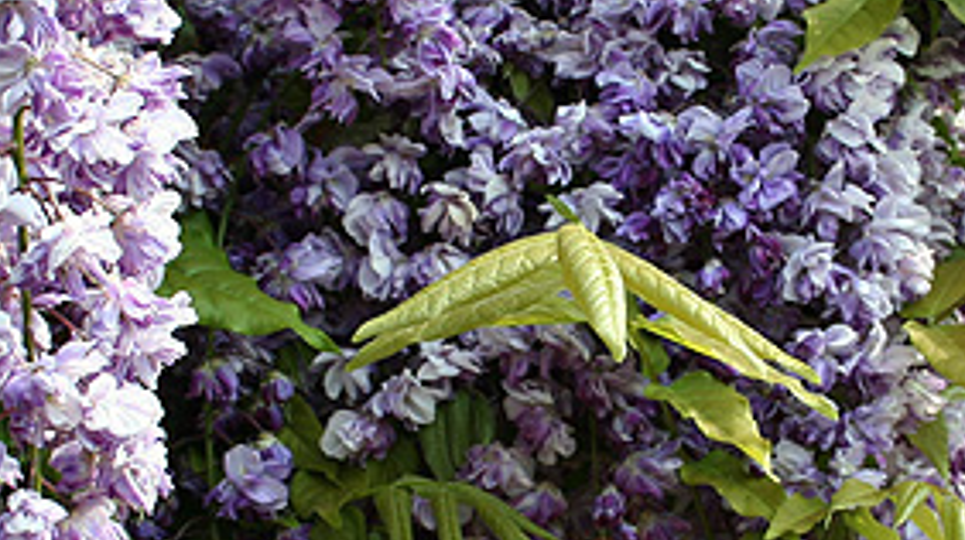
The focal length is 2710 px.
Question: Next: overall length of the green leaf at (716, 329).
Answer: 3.1 in

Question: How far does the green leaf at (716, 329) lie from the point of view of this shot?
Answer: 30.9 in

